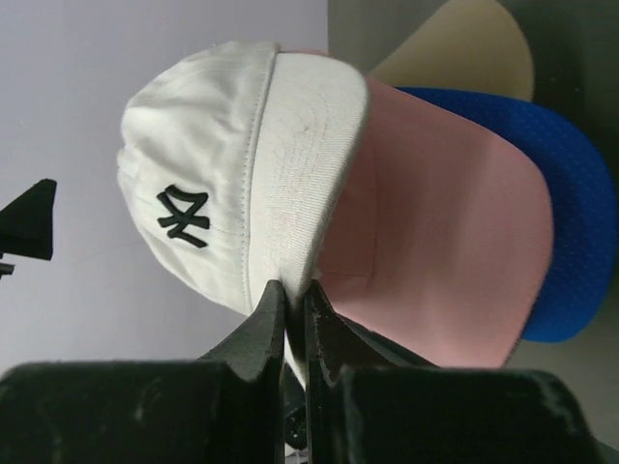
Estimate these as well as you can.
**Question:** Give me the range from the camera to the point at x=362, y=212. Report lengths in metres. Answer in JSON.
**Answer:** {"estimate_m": 0.19}

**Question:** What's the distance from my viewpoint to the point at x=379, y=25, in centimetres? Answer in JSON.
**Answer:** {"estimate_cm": 47}

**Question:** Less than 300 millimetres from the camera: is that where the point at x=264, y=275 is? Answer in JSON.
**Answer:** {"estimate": true}

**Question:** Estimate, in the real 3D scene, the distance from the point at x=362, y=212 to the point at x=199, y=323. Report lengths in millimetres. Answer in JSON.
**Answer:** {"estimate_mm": 599}

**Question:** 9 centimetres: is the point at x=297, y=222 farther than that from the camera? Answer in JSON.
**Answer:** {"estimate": true}

